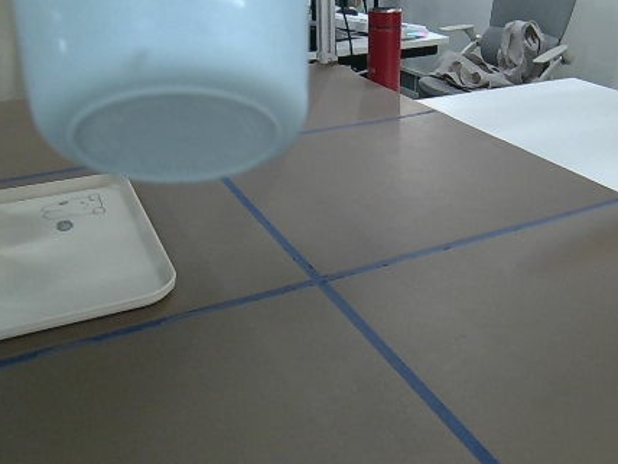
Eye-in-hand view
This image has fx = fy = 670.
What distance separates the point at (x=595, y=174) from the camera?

109.4 centimeters

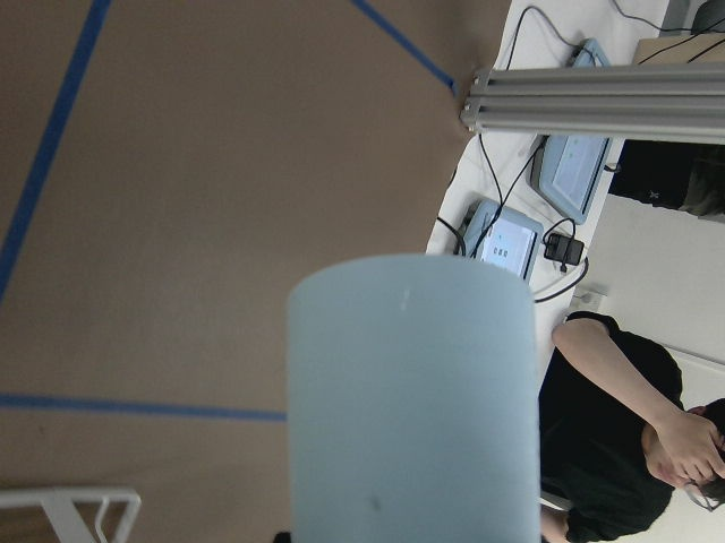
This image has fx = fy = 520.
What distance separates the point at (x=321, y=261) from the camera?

51.1 centimeters

